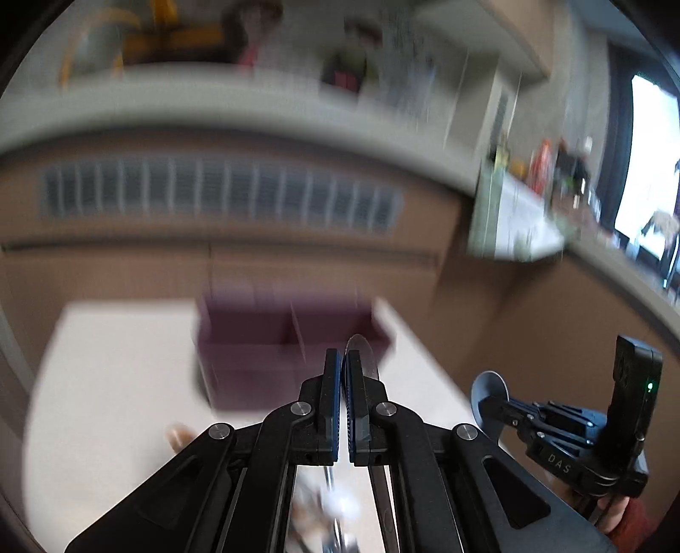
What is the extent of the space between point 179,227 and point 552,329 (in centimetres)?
93.7

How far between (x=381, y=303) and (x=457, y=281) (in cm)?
22.4

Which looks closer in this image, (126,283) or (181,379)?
(181,379)

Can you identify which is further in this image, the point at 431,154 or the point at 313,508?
the point at 431,154

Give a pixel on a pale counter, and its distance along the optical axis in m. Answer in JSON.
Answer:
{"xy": [212, 98], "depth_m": 0.210}

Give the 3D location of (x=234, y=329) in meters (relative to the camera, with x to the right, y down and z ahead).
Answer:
(-0.112, 0.044, 0.258)

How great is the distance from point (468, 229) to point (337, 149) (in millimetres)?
353

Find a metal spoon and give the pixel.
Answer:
[362,353]

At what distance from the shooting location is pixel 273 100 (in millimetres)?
240

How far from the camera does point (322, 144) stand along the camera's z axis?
318mm

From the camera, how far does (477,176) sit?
0.422 meters

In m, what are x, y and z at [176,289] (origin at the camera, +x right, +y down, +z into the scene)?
(-0.249, 0.003, 0.341)

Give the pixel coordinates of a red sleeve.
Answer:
(635,526)

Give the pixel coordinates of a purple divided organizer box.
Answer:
(289, 339)

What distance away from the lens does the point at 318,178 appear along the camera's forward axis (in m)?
0.344

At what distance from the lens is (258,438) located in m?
0.061

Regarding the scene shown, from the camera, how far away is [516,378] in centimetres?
70.3

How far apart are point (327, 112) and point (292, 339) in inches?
10.76

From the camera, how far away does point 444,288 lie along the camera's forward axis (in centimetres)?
59.3

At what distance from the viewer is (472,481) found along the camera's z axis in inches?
1.73

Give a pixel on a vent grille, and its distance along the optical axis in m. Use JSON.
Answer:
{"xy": [220, 200], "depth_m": 0.304}

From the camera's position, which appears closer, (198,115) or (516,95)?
(198,115)
